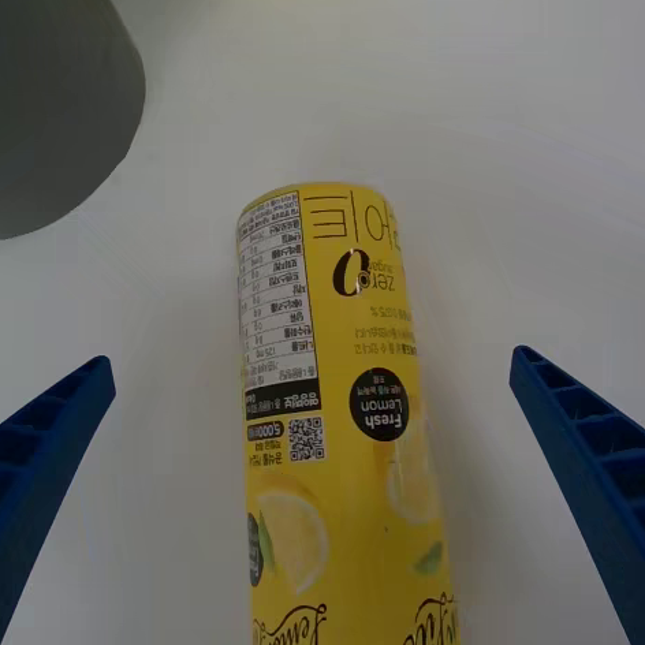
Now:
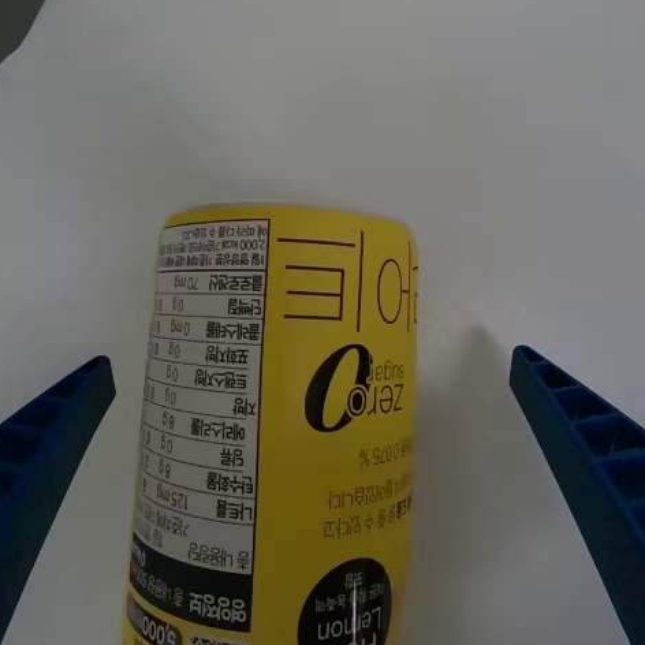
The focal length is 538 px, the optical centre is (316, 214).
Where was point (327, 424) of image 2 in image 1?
[347, 291]
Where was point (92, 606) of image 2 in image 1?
[220, 502]
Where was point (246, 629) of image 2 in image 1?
[319, 407]
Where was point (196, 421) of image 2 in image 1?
[273, 305]
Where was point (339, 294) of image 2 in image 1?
[343, 223]
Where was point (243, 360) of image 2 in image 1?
[295, 264]
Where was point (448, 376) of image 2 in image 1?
[437, 300]
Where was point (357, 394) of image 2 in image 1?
[363, 276]
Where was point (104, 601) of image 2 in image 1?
[228, 497]
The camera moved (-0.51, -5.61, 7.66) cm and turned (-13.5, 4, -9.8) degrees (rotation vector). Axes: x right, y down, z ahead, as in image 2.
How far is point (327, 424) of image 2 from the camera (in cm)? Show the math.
Same point in image 1: (347, 291)
Lens distortion: small
With the camera's turn undone = (347, 291) rotated by (13.5, -4, 9.8) degrees = (307, 165)
Shift in y = 165 - 424 = -259 px
Pixels from centre = 165 - 214 = -49 px
Depth = (focal length × move down - pixels from centre × move ahead) / shift = (538 × (-5.61) - (-49) × 7.66) / (-259) = (-3018.18 - (-375.34)) / (-259) = -2642.84 / (-259) = 10.2 cm
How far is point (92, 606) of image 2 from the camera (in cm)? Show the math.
Same point in image 1: (220, 502)
Lens distortion: small
With the camera's turn undone = (220, 502) rotated by (13.5, -4, 9.8) degrees = (157, 337)
Shift in y = 337 - 606 = -269 px
Pixels from centre = 337 - 214 = 123 px
Depth = (focal length × move down - pixels from centre × move ahead) / shift = (538 × (-5.61) - 123 × 7.66) / (-269) = (-3018.18 - 942.18) / (-269) = -3960.36 / (-269) = 14.7 cm
